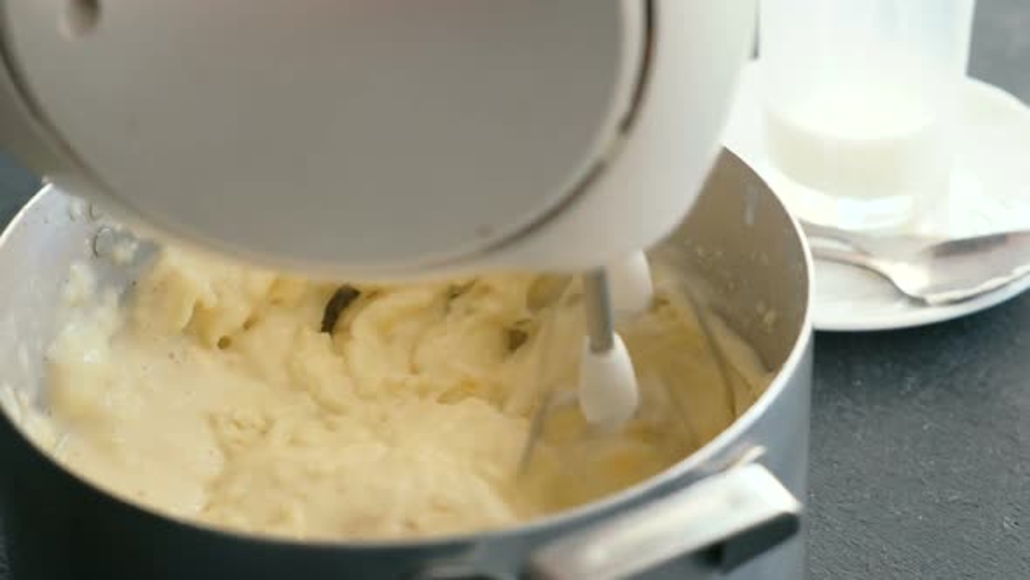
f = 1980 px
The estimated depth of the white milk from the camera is 62 cm.
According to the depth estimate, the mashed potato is 56 cm from the camera.
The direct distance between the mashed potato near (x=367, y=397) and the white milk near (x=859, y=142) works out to 18 cm.
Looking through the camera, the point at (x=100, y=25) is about 40 cm away.
